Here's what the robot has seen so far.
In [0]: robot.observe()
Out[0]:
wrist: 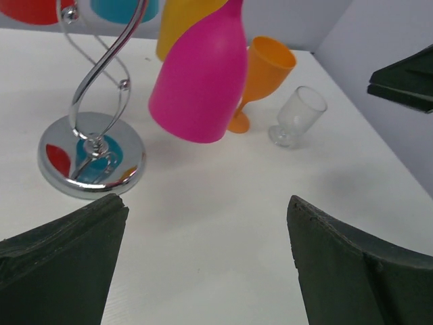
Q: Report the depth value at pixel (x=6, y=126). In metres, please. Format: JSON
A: {"estimate_m": 0.409}
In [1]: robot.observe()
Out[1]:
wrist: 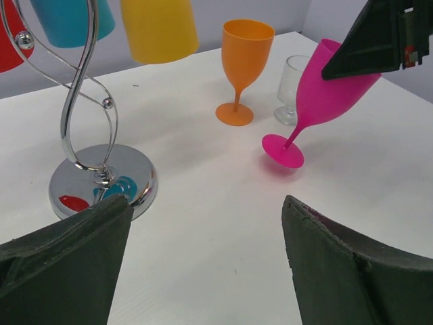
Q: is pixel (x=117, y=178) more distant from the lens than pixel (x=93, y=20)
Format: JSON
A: {"estimate": true}
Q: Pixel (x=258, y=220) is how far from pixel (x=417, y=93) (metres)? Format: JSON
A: {"estimate_m": 0.612}
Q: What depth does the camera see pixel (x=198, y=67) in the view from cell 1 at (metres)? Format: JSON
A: {"estimate_m": 0.700}
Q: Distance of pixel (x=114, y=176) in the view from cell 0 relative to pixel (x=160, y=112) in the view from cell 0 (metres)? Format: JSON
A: {"estimate_m": 0.182}
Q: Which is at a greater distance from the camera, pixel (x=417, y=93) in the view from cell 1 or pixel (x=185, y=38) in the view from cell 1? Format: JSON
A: {"estimate": "pixel (x=417, y=93) in the view from cell 1"}
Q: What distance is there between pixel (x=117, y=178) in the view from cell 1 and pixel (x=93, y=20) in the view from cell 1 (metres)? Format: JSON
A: {"estimate_m": 0.213}
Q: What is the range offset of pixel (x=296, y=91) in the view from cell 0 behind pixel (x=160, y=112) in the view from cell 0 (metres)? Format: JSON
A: {"estimate_m": 0.277}
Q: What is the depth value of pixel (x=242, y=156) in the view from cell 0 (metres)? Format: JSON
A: {"estimate_m": 0.552}
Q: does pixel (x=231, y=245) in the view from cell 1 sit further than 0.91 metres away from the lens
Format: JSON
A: {"estimate": false}
